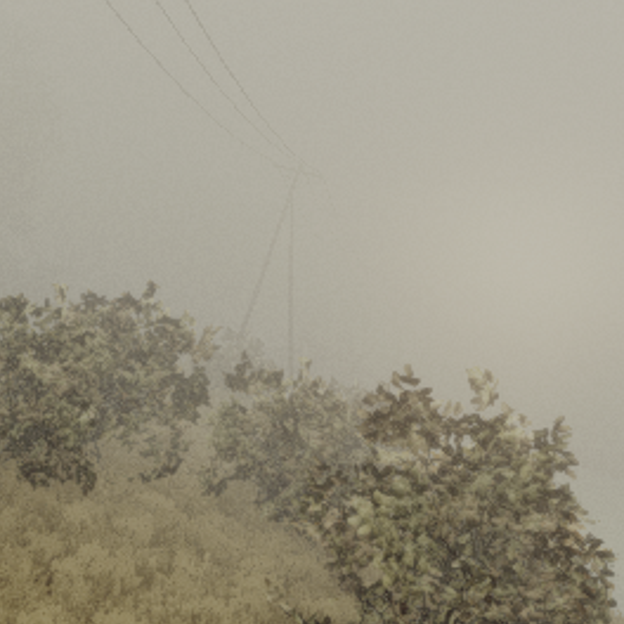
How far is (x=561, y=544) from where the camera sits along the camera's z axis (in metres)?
8.43

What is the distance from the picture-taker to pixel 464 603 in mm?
8507

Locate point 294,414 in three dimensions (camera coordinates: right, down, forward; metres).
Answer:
(-0.43, 1.80, 13.49)

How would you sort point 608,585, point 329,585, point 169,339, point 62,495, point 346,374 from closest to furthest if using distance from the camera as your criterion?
point 608,585, point 62,495, point 329,585, point 169,339, point 346,374

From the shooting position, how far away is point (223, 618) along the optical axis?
9.02 m

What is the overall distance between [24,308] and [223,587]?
18.1ft

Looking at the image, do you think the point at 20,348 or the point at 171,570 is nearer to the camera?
the point at 171,570

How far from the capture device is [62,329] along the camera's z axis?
1196cm

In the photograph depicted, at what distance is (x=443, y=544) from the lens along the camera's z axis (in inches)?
384

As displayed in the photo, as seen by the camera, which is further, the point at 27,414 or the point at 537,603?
the point at 27,414

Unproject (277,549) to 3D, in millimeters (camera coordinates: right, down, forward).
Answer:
(-682, 3943, 12820)

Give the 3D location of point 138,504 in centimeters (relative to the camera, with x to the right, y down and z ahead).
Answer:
(-302, 328, 1263)

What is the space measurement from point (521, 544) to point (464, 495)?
1.42m

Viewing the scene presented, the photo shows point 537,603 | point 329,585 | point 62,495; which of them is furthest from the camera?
point 329,585

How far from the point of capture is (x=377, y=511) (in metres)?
8.87

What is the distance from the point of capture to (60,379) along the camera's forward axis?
10870mm

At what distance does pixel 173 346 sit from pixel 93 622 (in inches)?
224

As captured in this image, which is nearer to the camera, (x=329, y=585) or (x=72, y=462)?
(x=72, y=462)

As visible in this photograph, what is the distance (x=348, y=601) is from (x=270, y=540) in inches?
119
